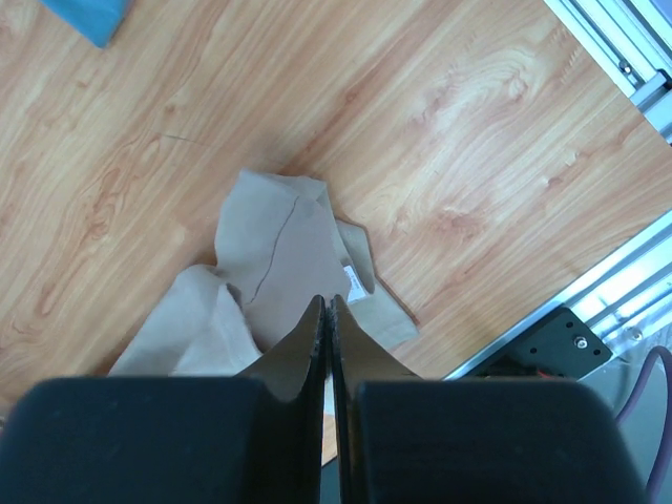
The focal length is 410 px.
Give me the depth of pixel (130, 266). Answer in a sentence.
The estimated depth of pixel (130, 266) from the camera is 416 millimeters.
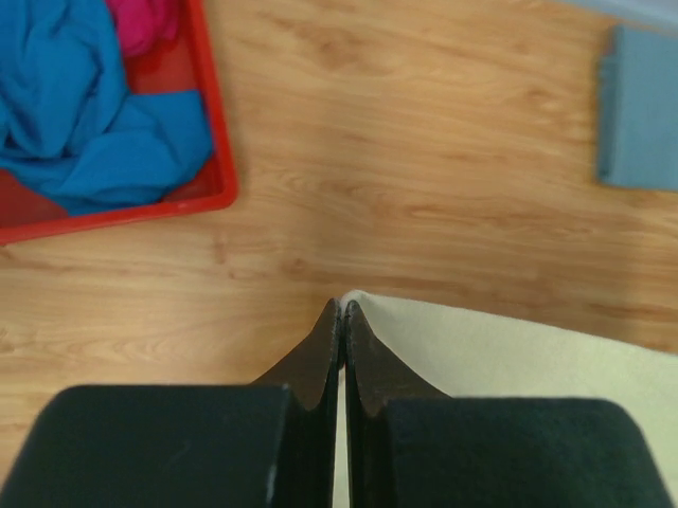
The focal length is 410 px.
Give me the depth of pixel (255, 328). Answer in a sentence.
The estimated depth of pixel (255, 328) from the camera is 482 millimeters.
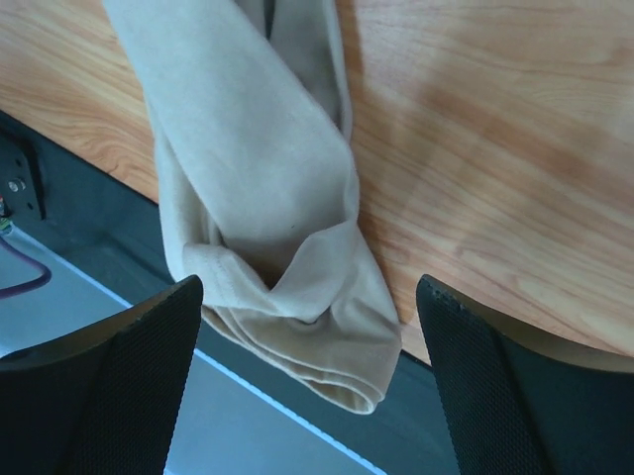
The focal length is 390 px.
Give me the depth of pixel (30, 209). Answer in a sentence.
The estimated depth of pixel (30, 209) from the camera is 310 millimeters.
